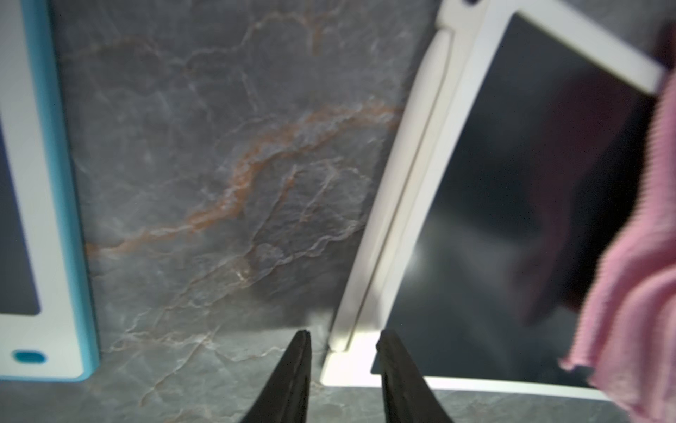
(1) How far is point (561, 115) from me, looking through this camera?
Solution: 85 mm
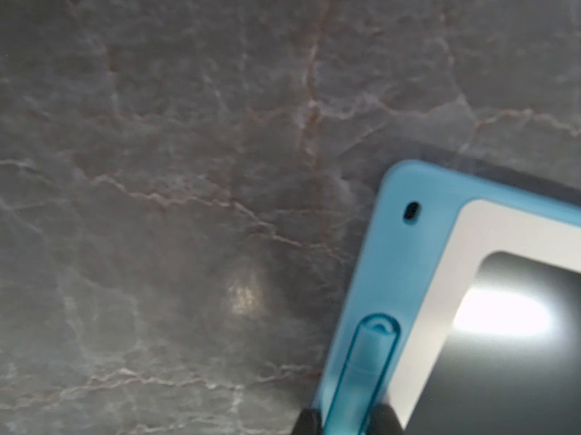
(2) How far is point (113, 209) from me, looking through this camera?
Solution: 85 mm
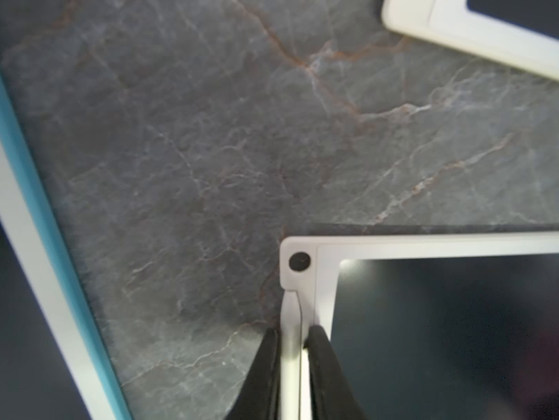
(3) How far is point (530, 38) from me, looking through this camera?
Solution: 67 mm
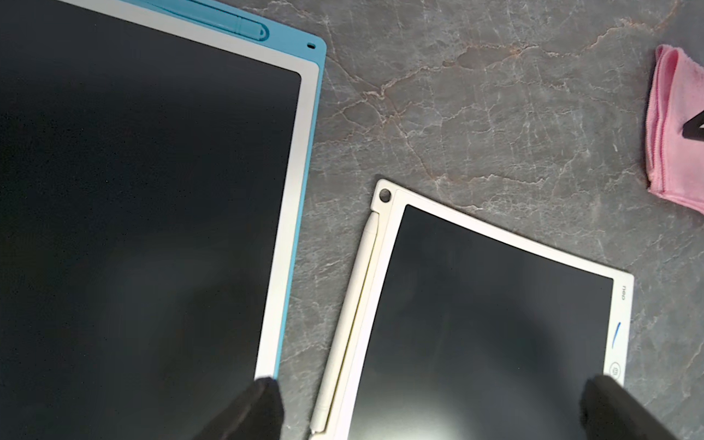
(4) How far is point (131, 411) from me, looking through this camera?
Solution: 201 mm
